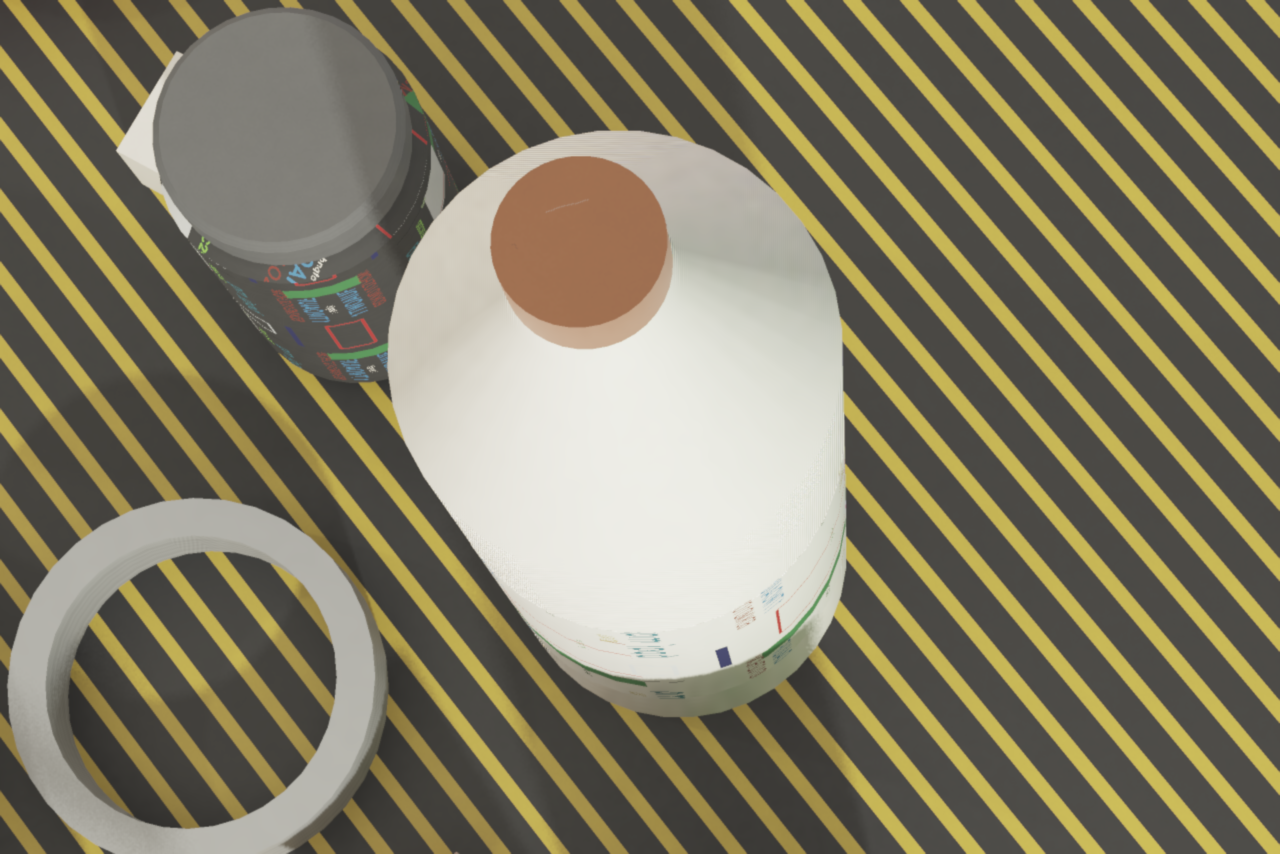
From where the picture was taken, the bottle at (x=634, y=413) is about 22.1 in away.
The jar at (x=301, y=180) appears at a camera distance of 28.4 in.
Depth comparison of pixel (x=252, y=0) and pixel (x=477, y=452): the farther is pixel (x=252, y=0).
In the comparison between pixel (x=597, y=70) and pixel (x=303, y=61), the closer to the camera is pixel (x=303, y=61).
By my estimate, pixel (x=1085, y=70) is 33.5 in from the camera.
Pixel (x=1122, y=122) sits 33.4 in from the camera.
